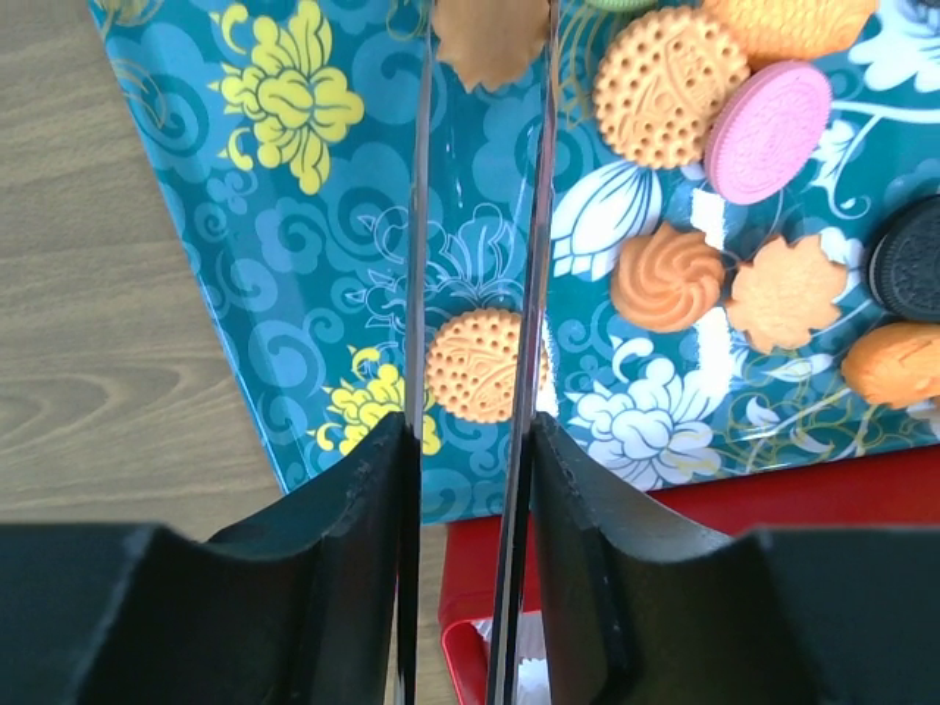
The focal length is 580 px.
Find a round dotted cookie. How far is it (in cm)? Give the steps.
Position in the image: (475, 348)
Edges: (465, 419), (478, 309)
Apparent size = √((478 - 465)² + (419 - 309)²) = 111 px
Real size ≈ 4.5 cm
Depth = focal length · real size / apparent size = 580 · 4.5 / 111 = 23.5 cm
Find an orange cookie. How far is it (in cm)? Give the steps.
Position in the image: (673, 66)
Edges: (607, 52), (717, 115)
Apparent size = √((717 - 607)² + (115 - 52)²) = 127 px
Real size ≈ 4.0 cm
Depth = focal length · real size / apparent size = 580 · 4.0 / 127 = 18.3 cm
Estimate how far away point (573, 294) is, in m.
0.22
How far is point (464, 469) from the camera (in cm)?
25.5
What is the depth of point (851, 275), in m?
0.22
